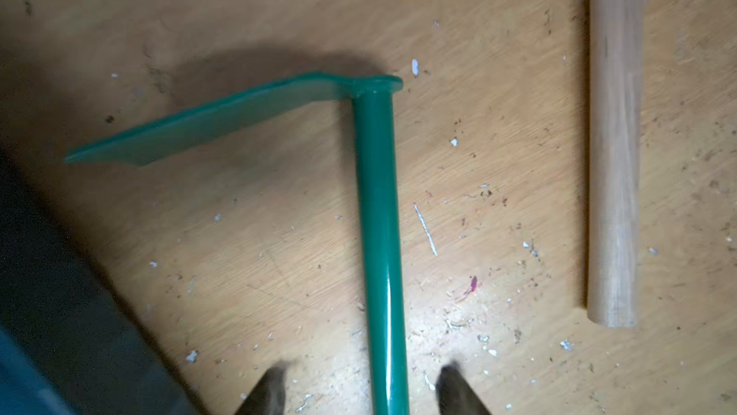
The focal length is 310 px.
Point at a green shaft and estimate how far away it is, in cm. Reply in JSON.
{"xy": [373, 105], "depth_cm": 14.8}
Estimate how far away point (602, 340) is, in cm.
19.0
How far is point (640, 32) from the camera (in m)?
0.150
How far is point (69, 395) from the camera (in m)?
0.114
